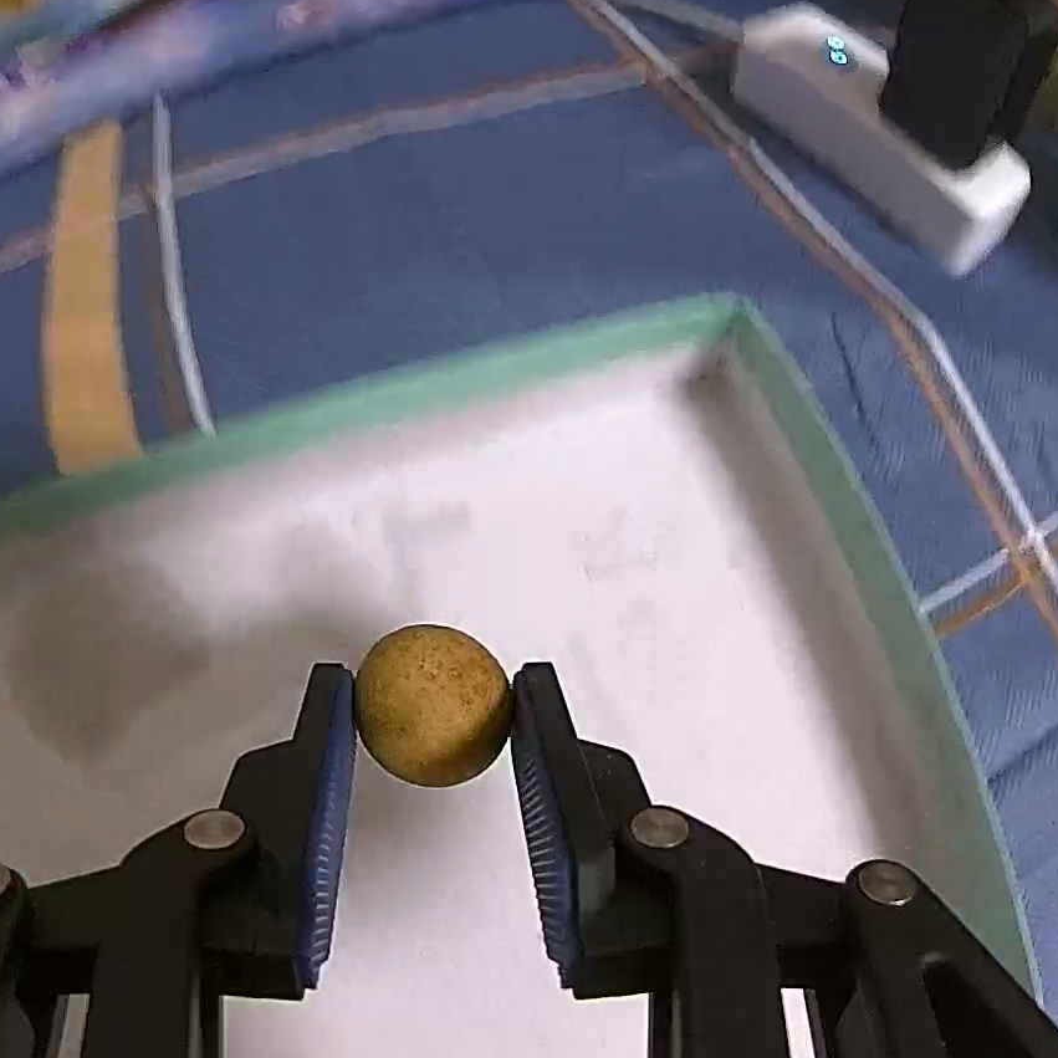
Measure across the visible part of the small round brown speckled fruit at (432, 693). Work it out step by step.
Actual size ≈ 2.5 cm
Endpoints: (432, 624), (432, 786)
Size in the image = 786 − 624 = 162 px
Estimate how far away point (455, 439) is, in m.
0.184
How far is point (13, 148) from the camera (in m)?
0.278
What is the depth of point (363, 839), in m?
0.149
